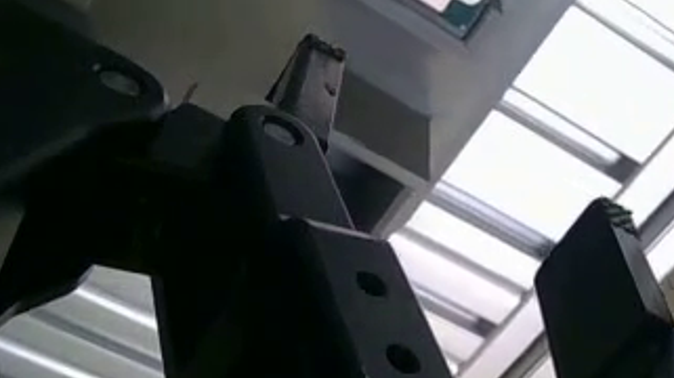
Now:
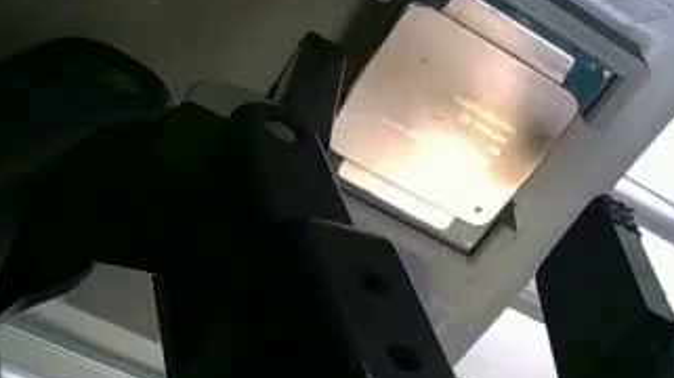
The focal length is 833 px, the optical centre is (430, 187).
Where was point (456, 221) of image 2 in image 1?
[452, 1]
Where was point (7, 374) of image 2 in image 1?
hidden
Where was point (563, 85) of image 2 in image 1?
out of view
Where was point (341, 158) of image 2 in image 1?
out of view
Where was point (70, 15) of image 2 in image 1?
out of view
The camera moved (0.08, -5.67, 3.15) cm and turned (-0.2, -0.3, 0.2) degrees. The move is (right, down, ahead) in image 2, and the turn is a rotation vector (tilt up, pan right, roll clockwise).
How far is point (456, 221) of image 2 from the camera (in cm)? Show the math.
In image 1: (452, 1)
Lens distortion: small
Without the rotation = (452, 1) rotated by (0.2, 0.3, -0.2) degrees = (456, -2)
Parallax in y = -2 - 221 = -223 px
Pixels from centre = -2 - 187 = -189 px
Depth = (focal length * move down - pixels from centre * move ahead) / parallax = (833 * (-5.67) - (-189) * 3.15) / (-223) = (-4723.11 - (-595.35)) / (-223) = -4127.76 / (-223) = 18.5 cm
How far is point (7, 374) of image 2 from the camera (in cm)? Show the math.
In image 1: hidden, so can't triangulate
Depth by eye: about 23.5 cm
